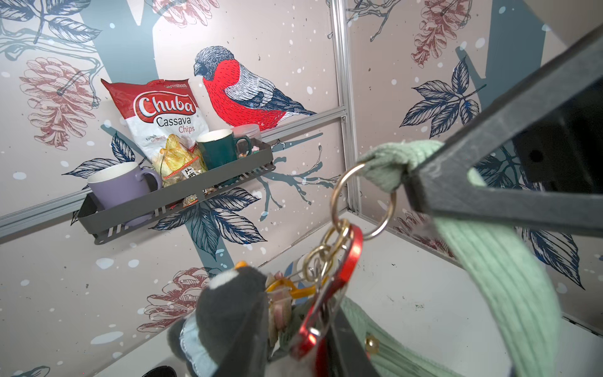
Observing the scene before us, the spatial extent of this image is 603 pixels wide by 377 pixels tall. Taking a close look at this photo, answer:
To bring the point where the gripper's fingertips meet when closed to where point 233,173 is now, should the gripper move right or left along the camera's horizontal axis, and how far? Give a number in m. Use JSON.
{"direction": "left", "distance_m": 0.152}

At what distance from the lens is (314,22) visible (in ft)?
2.287

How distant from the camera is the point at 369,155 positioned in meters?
0.085

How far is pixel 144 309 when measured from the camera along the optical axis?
2.048 feet

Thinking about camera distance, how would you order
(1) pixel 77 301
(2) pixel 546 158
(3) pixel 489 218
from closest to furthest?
(3) pixel 489 218 → (2) pixel 546 158 → (1) pixel 77 301

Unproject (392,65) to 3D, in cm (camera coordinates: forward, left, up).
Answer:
(63.4, -28.4, 33.2)

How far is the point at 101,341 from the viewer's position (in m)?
0.577

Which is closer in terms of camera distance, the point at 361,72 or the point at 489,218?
the point at 489,218

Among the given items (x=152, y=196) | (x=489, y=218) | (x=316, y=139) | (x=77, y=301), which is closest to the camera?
(x=489, y=218)

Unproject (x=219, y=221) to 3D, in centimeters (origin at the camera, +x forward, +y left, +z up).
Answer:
(70.7, 26.3, -11.7)

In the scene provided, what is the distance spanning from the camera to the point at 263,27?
622mm

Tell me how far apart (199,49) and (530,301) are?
69.2cm

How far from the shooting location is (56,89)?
434 millimetres

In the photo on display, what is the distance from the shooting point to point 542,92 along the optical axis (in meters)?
0.061

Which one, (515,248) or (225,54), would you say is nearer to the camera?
(515,248)

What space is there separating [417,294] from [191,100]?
0.751 meters

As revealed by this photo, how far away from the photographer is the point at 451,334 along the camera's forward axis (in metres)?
0.474

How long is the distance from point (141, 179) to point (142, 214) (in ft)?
0.219

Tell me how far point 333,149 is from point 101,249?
80.4 cm

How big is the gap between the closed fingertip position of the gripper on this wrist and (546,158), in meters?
0.129

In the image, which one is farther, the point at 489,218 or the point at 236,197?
the point at 236,197

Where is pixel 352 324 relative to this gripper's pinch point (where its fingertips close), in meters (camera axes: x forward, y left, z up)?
(0.014, -0.028, -0.017)

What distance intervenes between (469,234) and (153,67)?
2.166ft

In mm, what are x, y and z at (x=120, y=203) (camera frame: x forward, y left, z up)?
(394, 331, -33)

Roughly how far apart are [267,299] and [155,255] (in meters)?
0.681

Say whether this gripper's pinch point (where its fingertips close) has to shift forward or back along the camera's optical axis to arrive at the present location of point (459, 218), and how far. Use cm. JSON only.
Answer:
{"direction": "back", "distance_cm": 2.7}

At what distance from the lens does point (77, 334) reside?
54.6cm
